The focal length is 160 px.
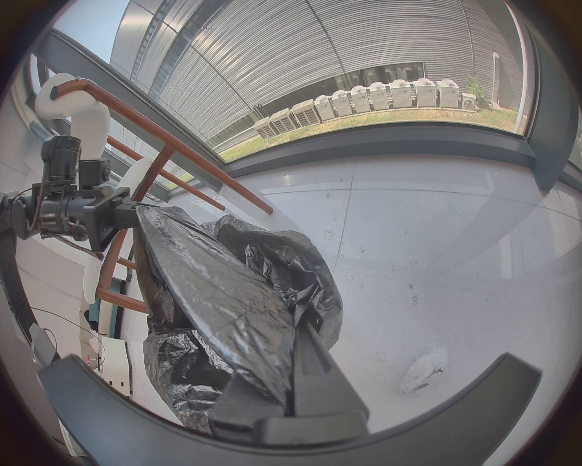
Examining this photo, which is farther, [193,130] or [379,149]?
[193,130]

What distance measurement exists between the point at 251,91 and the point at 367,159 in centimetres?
48.9

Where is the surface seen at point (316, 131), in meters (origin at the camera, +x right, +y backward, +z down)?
(0.100, -0.543, -0.398)

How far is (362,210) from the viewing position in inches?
15.96

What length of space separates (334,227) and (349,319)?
0.783 ft

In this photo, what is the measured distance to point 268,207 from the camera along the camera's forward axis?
56.0cm

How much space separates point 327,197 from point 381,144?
0.240 meters

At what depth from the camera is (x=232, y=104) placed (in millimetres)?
516

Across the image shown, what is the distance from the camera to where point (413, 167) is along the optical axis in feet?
1.193

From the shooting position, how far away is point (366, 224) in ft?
1.258

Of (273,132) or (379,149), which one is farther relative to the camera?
(273,132)

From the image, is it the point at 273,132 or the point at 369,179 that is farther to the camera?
the point at 273,132

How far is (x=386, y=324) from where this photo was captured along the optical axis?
27.3 centimetres

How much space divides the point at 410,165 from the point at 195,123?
96.6 cm

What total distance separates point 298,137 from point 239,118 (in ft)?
0.930

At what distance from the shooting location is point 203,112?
569 mm

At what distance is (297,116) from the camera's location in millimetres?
514

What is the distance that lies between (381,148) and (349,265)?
14.70 inches

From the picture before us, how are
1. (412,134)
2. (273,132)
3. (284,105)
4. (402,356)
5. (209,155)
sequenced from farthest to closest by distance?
(209,155) > (273,132) > (284,105) > (412,134) > (402,356)

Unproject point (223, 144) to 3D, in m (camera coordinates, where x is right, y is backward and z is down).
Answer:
(-0.371, -0.766, -0.499)

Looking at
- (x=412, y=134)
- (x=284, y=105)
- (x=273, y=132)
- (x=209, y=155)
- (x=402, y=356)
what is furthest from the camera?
(x=209, y=155)

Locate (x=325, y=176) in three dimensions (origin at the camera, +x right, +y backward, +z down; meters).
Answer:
(0.122, -0.518, -0.198)

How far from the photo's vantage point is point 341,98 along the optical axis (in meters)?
0.394
